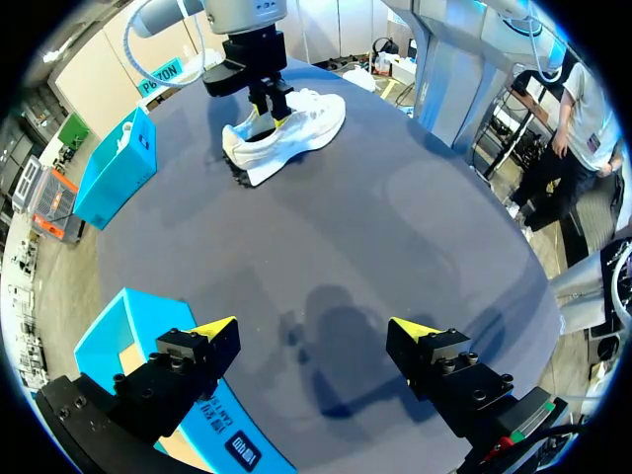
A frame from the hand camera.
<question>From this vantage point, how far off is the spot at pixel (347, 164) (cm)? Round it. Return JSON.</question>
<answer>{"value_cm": 38}</answer>
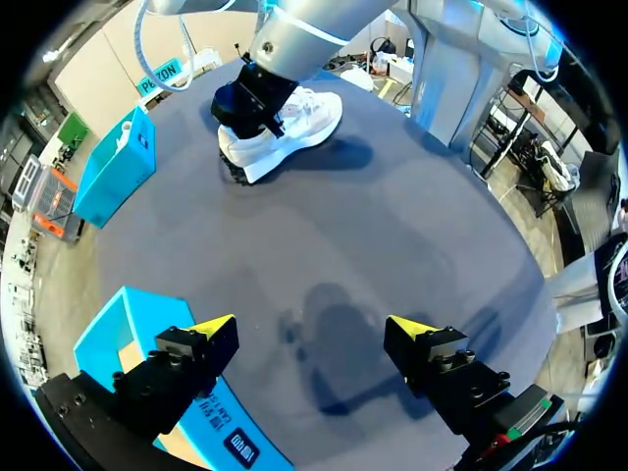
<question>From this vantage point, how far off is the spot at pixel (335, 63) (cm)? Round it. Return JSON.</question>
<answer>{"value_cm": 190}</answer>
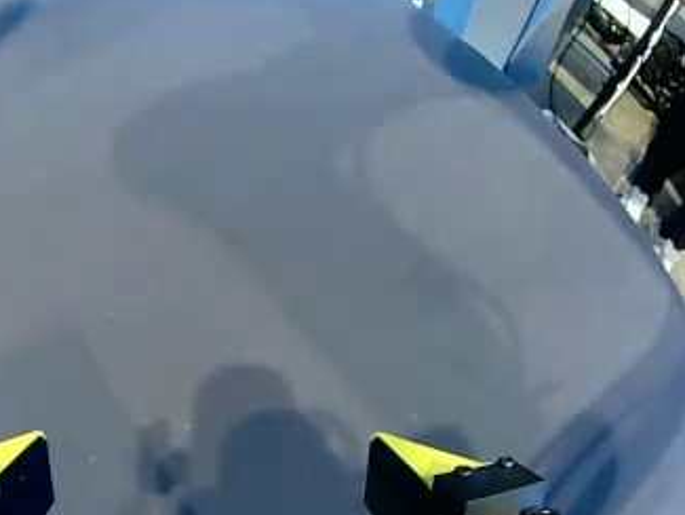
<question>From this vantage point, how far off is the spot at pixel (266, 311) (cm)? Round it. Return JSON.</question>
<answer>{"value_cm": 31}</answer>
